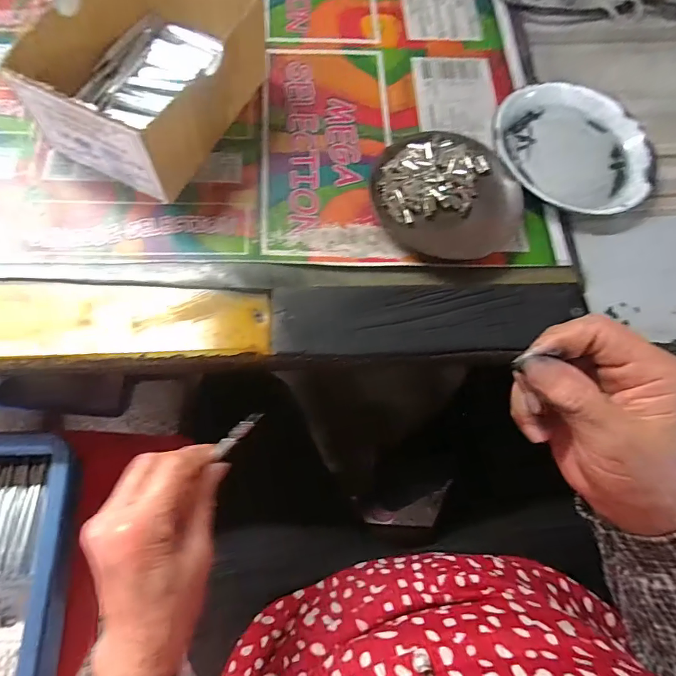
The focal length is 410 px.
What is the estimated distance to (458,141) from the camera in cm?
34.8

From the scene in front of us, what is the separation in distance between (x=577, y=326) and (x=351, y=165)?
0.701ft

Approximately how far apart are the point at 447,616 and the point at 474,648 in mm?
33

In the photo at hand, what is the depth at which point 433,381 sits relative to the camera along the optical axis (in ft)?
2.939

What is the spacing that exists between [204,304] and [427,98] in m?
0.274

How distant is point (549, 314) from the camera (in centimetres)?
31.1

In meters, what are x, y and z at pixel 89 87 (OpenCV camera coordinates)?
(-0.203, -0.204, 0.316)

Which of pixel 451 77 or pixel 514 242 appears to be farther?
pixel 451 77

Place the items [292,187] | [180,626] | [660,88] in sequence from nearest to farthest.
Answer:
[180,626] < [292,187] < [660,88]

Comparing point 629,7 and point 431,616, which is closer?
point 431,616

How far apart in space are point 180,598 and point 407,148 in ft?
1.133

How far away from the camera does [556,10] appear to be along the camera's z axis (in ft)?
1.456

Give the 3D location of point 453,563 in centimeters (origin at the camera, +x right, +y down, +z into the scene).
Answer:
(9.1, 18.3, 34.3)

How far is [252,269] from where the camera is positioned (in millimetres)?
294

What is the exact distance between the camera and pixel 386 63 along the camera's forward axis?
385mm

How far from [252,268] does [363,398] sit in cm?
67.1

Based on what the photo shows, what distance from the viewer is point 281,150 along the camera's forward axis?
341 mm

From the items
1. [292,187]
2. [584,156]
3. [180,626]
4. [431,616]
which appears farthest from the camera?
[584,156]

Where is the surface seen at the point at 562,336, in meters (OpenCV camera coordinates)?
(0.113, -0.001, 0.223)

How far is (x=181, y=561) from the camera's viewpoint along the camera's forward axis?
0.714 feet

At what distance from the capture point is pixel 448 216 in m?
0.330

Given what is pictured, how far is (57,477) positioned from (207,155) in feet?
0.952

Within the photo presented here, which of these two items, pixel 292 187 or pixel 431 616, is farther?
pixel 292 187
